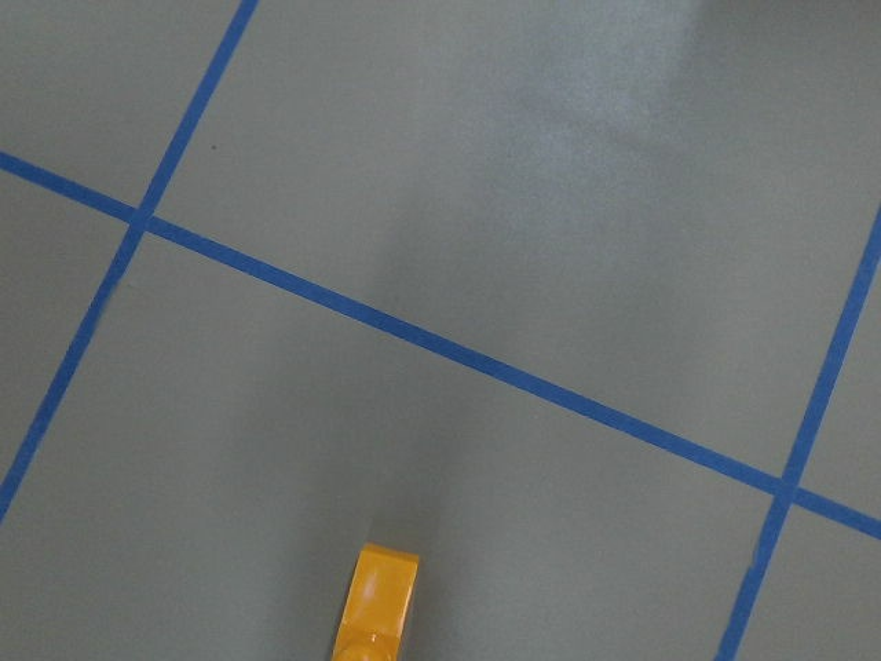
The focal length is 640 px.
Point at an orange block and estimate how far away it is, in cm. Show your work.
Pixel: (380, 591)
Edge pixels: (347, 600), (404, 615)
Span in the image = sqrt((404 - 347)^2 + (615 - 600)^2) = 59 px
Physical span: about 3.0 cm
Depth = focal length * physical span / span in the image = 640 * 3.0 / 59 = 32.5 cm
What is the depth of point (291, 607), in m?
0.350
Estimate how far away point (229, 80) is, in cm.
38.5
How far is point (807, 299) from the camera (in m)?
0.367
